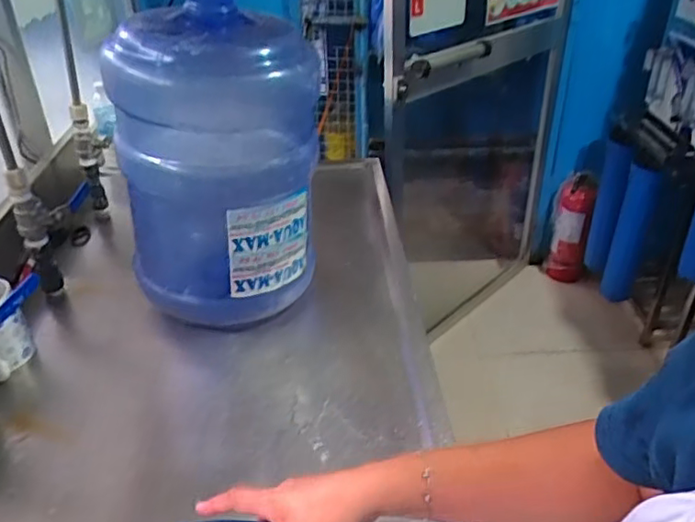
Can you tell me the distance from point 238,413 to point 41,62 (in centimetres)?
80.8

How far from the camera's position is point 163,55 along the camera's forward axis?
25.47 inches

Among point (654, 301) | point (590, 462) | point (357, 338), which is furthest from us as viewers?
point (654, 301)

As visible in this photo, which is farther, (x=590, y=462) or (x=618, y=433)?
(x=590, y=462)

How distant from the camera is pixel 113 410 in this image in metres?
0.856

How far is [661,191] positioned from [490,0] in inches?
30.73

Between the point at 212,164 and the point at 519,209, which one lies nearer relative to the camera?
the point at 212,164

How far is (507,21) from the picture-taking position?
1.719 m

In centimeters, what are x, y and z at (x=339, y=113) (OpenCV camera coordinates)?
(-3.8, -70.1, 282.1)

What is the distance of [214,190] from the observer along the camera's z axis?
2.313ft

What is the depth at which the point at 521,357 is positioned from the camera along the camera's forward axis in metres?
2.027

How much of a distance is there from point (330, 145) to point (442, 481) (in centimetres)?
260.4

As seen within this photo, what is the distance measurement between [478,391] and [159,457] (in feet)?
4.665

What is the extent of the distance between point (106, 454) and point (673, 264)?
1916mm

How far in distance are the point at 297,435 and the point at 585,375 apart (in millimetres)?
1572

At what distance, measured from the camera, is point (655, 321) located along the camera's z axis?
209.3 cm

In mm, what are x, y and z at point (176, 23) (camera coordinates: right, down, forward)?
(-190, -265, 671)

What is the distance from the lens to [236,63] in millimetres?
646

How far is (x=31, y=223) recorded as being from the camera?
819mm

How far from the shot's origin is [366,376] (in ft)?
2.464

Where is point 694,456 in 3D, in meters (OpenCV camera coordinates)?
(0.160, 0.090, 0.267)

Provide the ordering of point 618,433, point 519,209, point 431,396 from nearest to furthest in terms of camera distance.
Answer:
point 618,433, point 431,396, point 519,209

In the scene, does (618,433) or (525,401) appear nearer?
(618,433)
